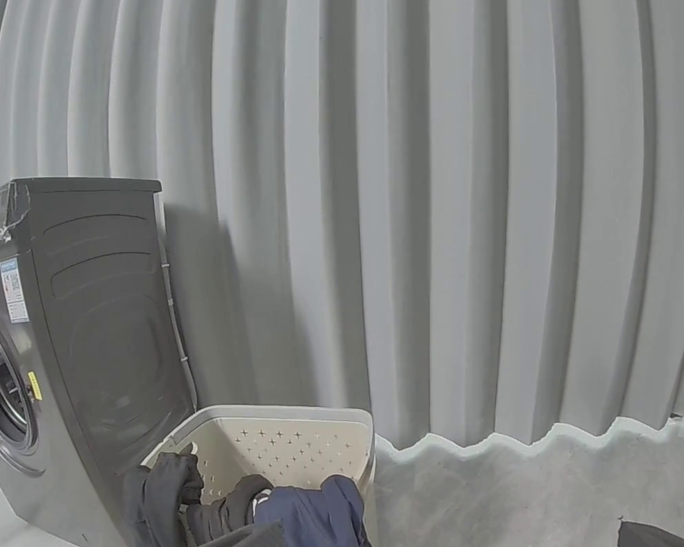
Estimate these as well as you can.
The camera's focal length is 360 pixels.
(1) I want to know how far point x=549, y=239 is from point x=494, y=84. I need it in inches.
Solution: 16.6in.
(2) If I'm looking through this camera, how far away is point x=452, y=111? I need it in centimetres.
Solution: 86.2cm.
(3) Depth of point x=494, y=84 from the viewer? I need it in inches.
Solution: 32.2in.
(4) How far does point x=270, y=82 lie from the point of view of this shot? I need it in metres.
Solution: 0.994m.
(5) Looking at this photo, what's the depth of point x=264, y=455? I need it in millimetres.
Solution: 715mm.
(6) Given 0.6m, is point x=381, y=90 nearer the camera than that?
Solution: No.
